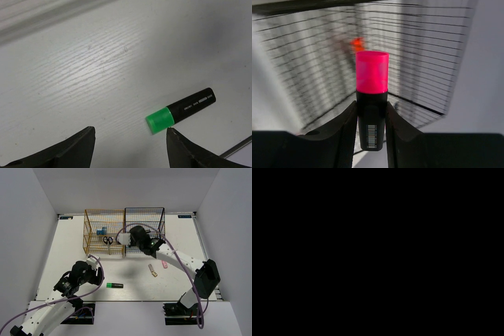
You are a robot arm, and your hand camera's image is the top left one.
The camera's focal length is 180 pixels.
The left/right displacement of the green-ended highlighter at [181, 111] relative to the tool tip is 0.067 m right.
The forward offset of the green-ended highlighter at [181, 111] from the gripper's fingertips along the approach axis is 0.075 m.
